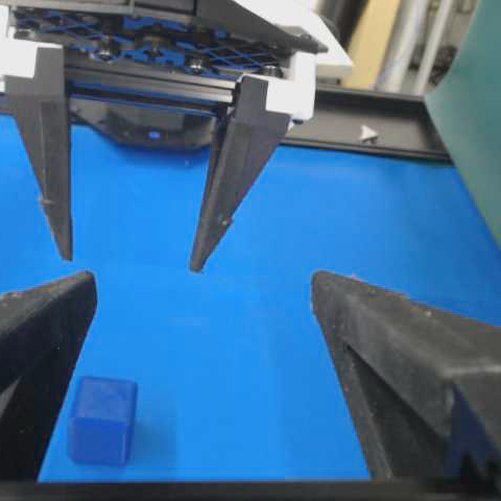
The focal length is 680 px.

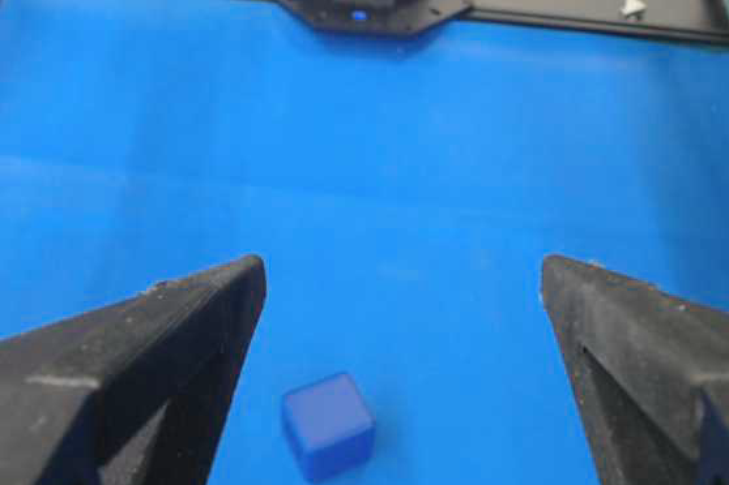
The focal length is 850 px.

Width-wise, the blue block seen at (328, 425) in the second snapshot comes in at 0.047 metres.
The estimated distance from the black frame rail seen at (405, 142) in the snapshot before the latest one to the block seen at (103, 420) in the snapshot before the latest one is 0.601 metres.
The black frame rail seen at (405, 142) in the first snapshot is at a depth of 0.858 metres.
